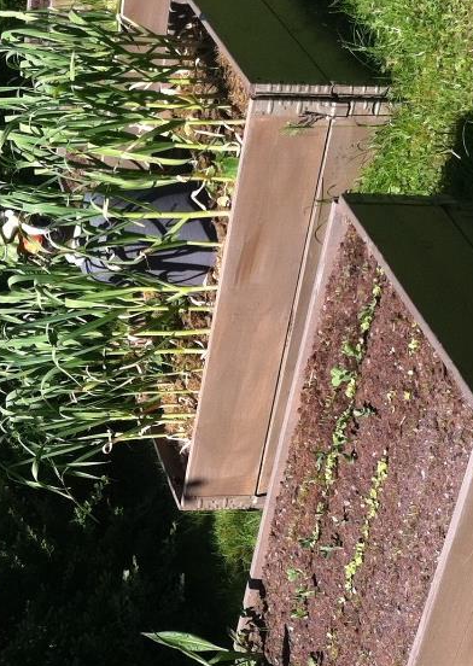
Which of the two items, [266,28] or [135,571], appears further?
[135,571]

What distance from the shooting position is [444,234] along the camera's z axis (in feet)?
7.91

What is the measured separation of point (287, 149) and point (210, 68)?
2.12ft

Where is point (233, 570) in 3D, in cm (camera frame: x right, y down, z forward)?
(-1, 105, 450)

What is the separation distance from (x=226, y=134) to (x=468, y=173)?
846 millimetres

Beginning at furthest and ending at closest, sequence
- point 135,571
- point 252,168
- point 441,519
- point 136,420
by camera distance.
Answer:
point 135,571 > point 136,420 > point 252,168 > point 441,519

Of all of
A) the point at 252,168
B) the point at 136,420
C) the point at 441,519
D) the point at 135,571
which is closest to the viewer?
the point at 441,519

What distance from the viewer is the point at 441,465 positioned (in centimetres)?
211

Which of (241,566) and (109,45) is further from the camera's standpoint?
(241,566)

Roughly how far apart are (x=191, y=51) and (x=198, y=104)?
0.40 metres

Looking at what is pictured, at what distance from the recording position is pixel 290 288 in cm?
319

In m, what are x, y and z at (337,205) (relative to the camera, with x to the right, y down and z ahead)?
(0.25, -0.32, 2.55)

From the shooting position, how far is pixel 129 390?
344cm

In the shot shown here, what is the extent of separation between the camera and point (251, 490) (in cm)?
364

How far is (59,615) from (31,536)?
1.32 ft

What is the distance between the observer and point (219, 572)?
461 centimetres

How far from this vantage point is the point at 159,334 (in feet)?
10.8

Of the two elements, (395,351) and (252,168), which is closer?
(395,351)

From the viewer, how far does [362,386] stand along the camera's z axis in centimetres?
246

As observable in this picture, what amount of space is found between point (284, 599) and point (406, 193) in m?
1.20

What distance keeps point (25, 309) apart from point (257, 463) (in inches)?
38.7

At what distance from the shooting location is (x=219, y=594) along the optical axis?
4553mm

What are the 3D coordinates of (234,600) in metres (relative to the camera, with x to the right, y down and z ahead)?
(-0.01, 1.17, 4.44)
